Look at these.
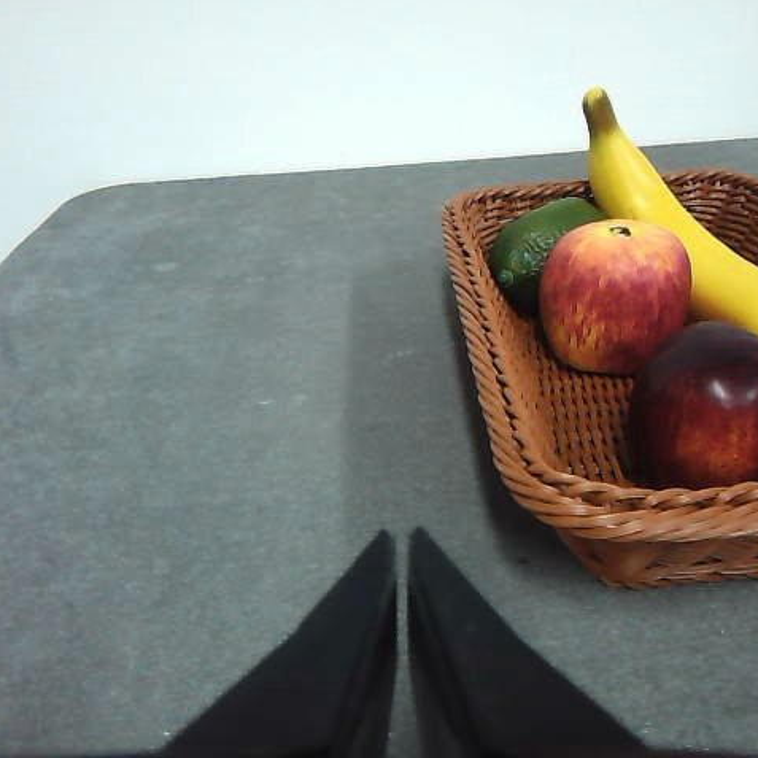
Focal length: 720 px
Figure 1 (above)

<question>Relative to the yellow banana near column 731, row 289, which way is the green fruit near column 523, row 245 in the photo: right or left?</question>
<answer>Left.</answer>
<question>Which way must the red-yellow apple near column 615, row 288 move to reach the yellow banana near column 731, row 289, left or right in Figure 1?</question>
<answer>Right.</answer>
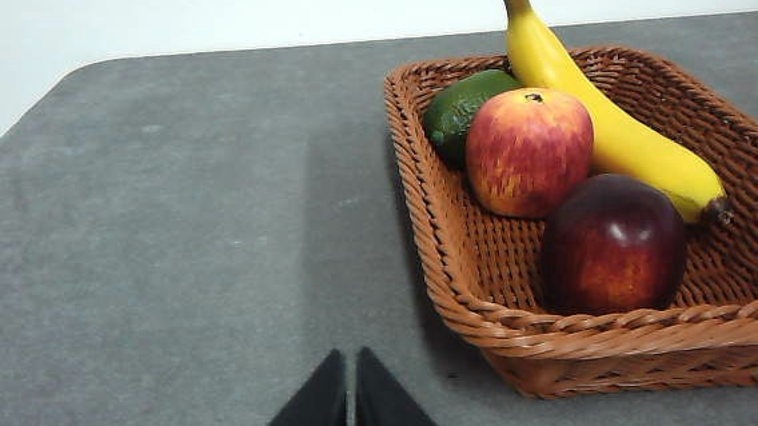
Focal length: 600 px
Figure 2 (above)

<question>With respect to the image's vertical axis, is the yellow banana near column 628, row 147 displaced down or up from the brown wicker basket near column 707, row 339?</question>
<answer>Up.</answer>
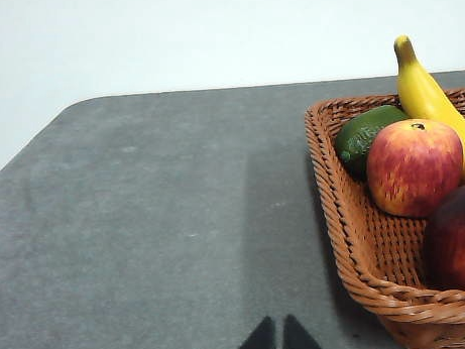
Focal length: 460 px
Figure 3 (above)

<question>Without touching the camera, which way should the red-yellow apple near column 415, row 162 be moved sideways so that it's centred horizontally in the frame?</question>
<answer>Left.</answer>
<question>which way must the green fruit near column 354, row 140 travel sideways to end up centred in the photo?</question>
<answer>Left.</answer>
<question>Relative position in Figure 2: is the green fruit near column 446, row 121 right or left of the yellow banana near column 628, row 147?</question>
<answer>Left.</answer>
